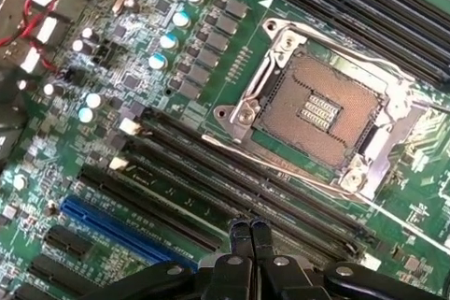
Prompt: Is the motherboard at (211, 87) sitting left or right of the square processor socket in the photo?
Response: left

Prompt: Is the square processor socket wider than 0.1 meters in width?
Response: No

